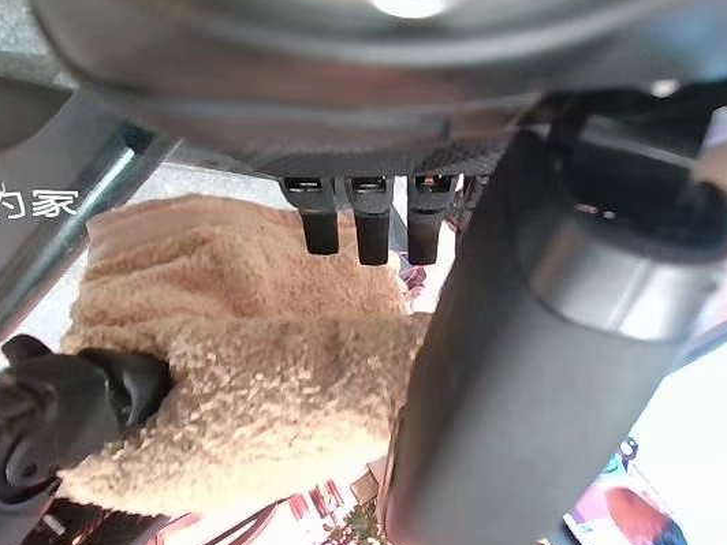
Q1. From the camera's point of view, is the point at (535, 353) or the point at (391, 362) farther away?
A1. the point at (391, 362)

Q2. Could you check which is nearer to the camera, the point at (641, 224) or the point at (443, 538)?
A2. the point at (641, 224)

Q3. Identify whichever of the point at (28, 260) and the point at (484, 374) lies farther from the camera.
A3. the point at (28, 260)

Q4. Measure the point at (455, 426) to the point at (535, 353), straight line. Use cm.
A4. 2.2 cm

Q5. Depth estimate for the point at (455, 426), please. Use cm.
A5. 7.1 cm

